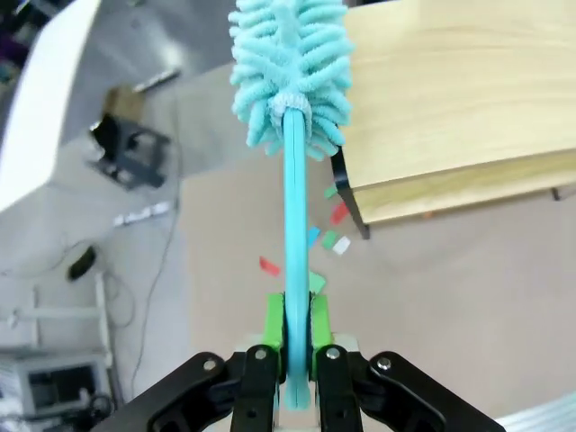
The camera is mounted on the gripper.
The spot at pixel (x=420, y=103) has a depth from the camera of 26 cm.
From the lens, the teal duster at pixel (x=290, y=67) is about 14 cm away.
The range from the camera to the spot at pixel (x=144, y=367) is 164 cm.
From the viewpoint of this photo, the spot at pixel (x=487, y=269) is 51 cm away.
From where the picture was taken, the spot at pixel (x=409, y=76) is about 26 cm away.
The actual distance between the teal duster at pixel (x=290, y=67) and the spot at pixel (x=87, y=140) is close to 167 cm.
